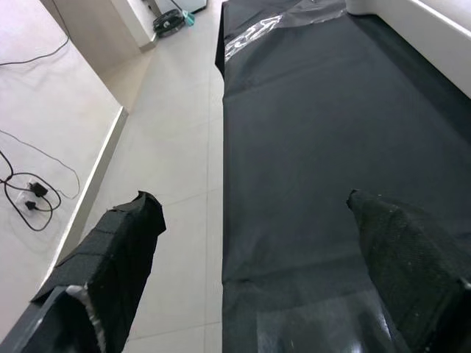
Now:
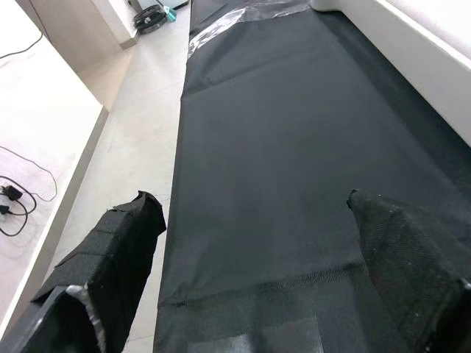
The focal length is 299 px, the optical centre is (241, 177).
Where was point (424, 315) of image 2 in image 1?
on the gripper
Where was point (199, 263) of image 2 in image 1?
[258, 245]
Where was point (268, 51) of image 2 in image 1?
[308, 55]
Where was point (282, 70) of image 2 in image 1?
[324, 73]
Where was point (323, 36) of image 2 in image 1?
[361, 41]
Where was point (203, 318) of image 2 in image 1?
[267, 291]
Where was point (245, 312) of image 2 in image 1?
[306, 287]
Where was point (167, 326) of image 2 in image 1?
[233, 298]
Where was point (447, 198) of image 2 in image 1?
out of view
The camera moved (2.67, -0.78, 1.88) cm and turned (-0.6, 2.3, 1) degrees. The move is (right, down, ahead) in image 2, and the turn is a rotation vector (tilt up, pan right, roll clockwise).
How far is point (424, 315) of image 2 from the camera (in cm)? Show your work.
Match in image 1: it moves with the camera, so can't triangulate
Depth by eye ~ 6.3 cm
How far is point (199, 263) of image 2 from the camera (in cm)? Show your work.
Match in image 1: (258, 245)
Lens distortion: small
Without the rotation = (258, 245) rotated by (0.6, -2.3, -1) degrees = (247, 241)
Shift in x = 247 - 199 = 48 px
Pixels from centre = 247 - 241 = 6 px
Depth = (focal length * move right - pixels from centre * move ahead) / shift = (299 * 2.67 - 6 * 1.88) / 48 = (798.33 - 11.28) / 48 = 787.05 / 48 = 16.4 cm
